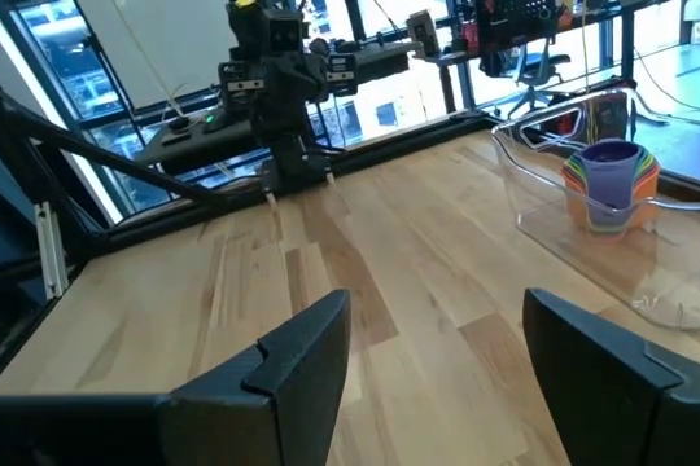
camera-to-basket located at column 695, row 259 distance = 0.36m
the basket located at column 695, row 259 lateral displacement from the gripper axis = right: 0.24m
